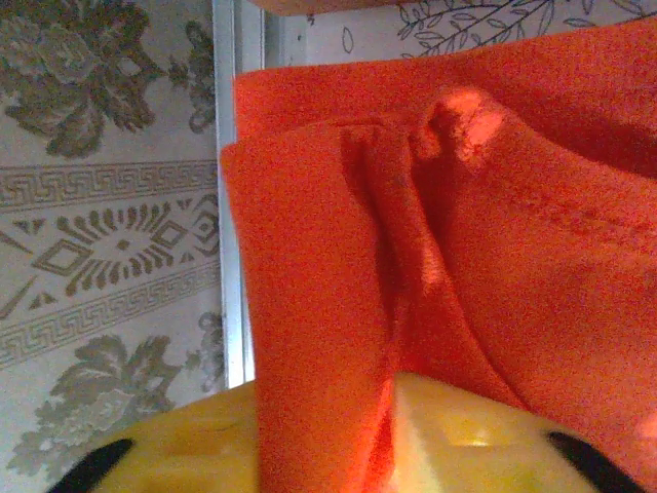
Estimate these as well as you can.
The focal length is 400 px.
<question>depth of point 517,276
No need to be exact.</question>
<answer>around 8 cm</answer>
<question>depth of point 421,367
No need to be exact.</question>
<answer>around 9 cm</answer>
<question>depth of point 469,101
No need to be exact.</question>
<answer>around 8 cm</answer>
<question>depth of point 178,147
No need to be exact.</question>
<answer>around 18 cm</answer>
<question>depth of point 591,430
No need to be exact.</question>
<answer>around 8 cm</answer>
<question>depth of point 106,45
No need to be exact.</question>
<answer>around 15 cm</answer>
